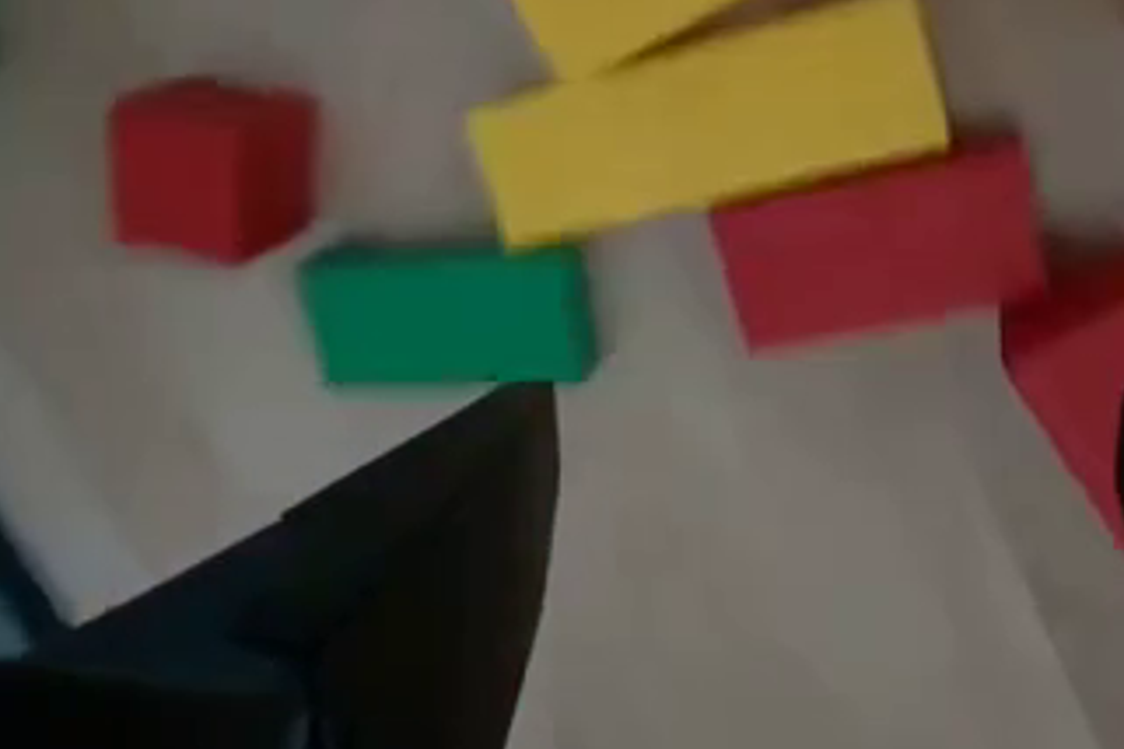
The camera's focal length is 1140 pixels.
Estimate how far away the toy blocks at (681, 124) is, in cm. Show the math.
True size ≈ 9.1 cm
Edge pixels: (481, 172), (937, 65)
Size in pixels = √((937 − 481)² + (172 − 65)²) = 468 px
Depth = focal length × true size ÷ size in pixels = 1140 × 9.1 ÷ 468 = 22.2 cm
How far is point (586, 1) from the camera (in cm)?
19.6
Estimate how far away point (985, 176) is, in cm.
20.7
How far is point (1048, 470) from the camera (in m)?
0.235
